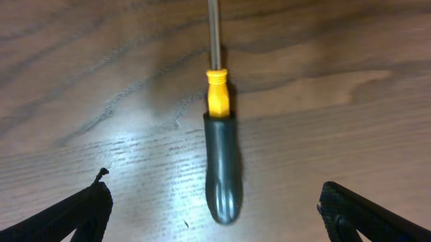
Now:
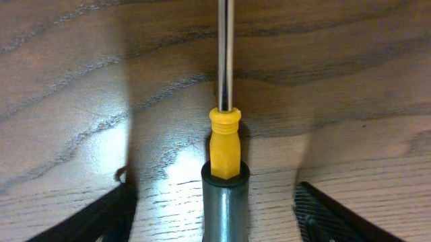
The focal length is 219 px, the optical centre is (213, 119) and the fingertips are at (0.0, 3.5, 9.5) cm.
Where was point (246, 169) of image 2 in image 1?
[234, 115]
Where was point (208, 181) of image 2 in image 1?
[207, 120]
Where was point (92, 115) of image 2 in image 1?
[126, 81]
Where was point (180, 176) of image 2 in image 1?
[188, 126]
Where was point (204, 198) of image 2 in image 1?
[205, 136]
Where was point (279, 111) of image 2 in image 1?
[254, 72]
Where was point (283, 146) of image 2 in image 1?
[260, 99]
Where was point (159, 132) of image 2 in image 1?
[172, 93]
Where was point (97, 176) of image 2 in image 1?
[128, 129]
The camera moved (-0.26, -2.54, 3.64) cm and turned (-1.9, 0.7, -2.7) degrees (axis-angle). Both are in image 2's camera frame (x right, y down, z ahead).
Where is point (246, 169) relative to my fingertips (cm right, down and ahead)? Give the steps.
Match in image 1: (234, 115)
Lens distortion: small
Corrected for the turn = (234, 115) rotated by (1.9, -0.7, 2.7) degrees = (232, 109)
Parallax in y = 109 - 169 = -60 px
Pixels from centre = 109 - 119 = -10 px
Depth = (focal length · move down - pixels from centre · move ahead) / parallax = (219 · (-2.54) - (-10) · 3.64) / (-60) = (-556.26 - (-36.4)) / (-60) = -519.86 / (-60) = 8.7 cm
Right of the camera = (x - centre x) · depth / focal length = (246 - 213) · 8.7 / 219 = 1.3 cm
Down from the camera = (y - centre y) · depth / focal length = (169 - 119) · 8.7 / 219 = 2.0 cm
Offset = (right, down, depth) - fingertips = (1.3, 2.0, 8.7) - (0.0, 3.5, 9.5) = (1.3, -1.5, -0.8) cm
Would closing now pinch that exact spot? maybe
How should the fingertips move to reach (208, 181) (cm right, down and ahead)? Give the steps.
Match in image 1: (207, 120)
Lens distortion: small
Corrected for the turn = (207, 120) rotated by (1.9, -0.7, 2.7) degrees = (204, 112)
Parallax in y = 112 - 181 = -69 px
Pixels from centre = 112 - 119 = -7 px
Depth = (focal length · move down - pixels from centre · move ahead) / parallax = (219 · (-2.54) - (-7) · 3.64) / (-69) = (-556.26 - (-25.48)) / (-69) = -530.78 / (-69) = 7.7 cm
Right of the camera = (x - centre x) · depth / focal length = (208 - 213) · 7.7 / 219 = -0.2 cm
Down from the camera = (y - centre y) · depth / focal length = (181 - 119) · 7.7 / 219 = 2.2 cm
Offset = (right, down, depth) - fingertips = (-0.2, 2.2, 7.7) - (0.0, 3.5, 9.5) = (-0.2, -1.3, -1.8) cm
Would closing now pinch that exact spot? no
